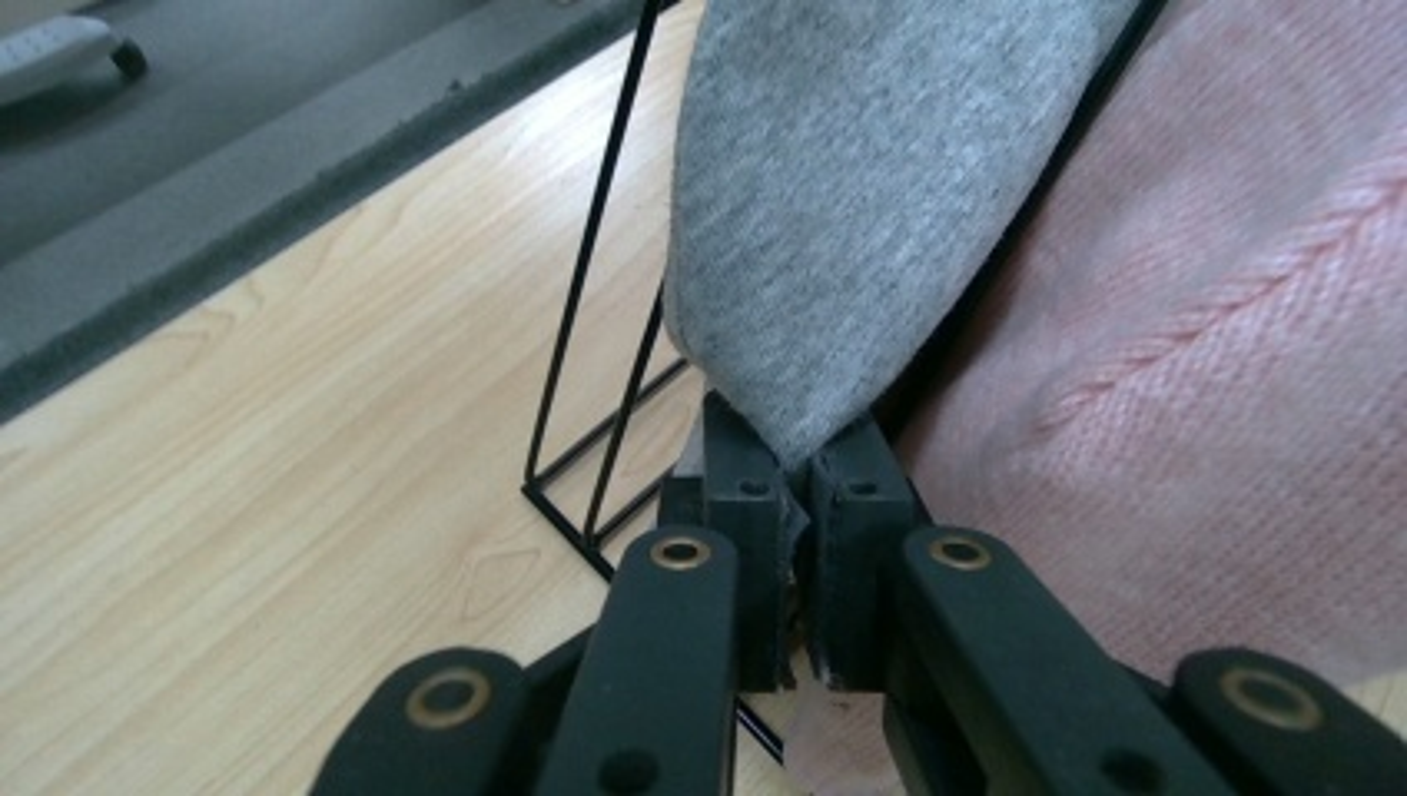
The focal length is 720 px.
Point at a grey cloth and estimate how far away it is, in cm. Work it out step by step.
Location: (877, 111)
Edges: (687, 77), (989, 250)
Apparent span = sqrt((989 - 687)^2 + (250 - 77)^2) = 348 px
Actual span: about 4.2 cm
Depth = focal length * actual span / apparent span = 720 * 4.2 / 348 = 8.7 cm
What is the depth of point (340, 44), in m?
1.41
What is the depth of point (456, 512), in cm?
24.5
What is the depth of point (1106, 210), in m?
0.10
